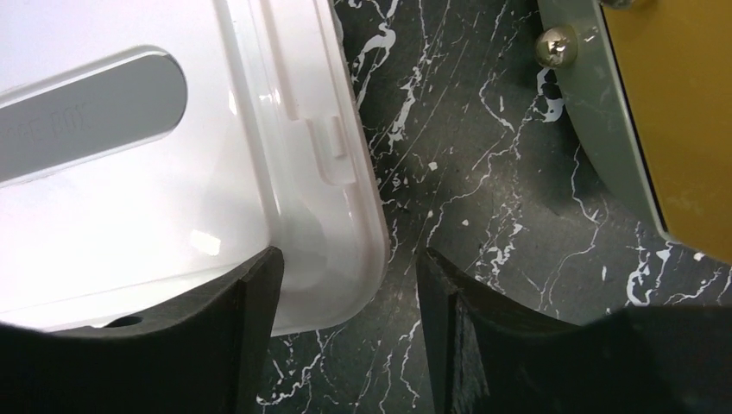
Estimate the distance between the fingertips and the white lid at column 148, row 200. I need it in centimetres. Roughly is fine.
It measures 8 cm.

